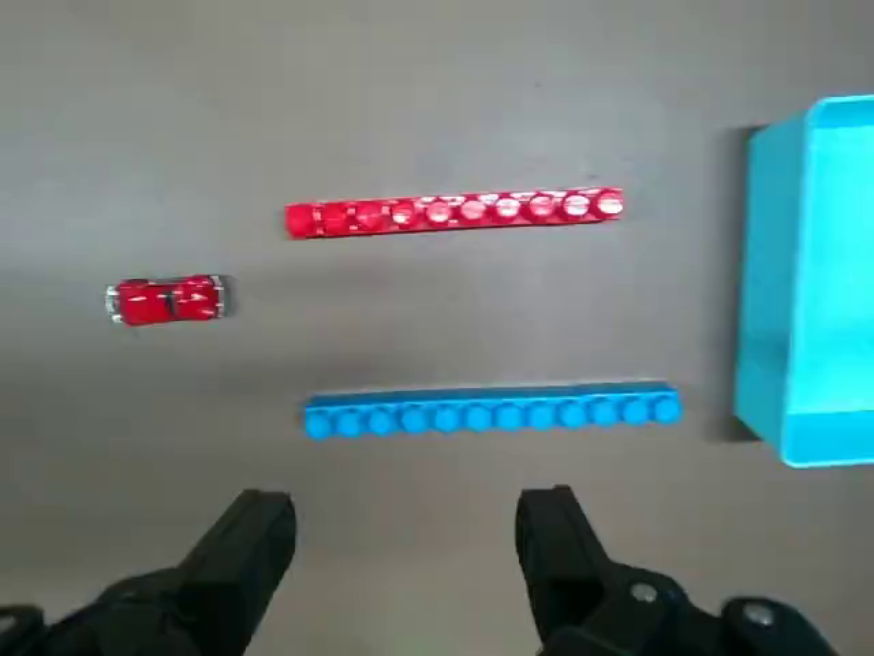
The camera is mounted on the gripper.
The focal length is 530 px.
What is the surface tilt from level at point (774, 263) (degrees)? Around 85°
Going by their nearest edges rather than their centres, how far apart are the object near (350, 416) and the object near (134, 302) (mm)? Around 123 mm
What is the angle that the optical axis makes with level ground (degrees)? Around 79°
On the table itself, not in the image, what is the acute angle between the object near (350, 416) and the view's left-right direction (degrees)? Around 2°
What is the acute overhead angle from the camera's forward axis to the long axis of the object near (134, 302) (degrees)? Around 86°
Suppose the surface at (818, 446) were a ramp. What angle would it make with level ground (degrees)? Around 86°
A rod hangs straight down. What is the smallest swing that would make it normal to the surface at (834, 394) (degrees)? Around 1°
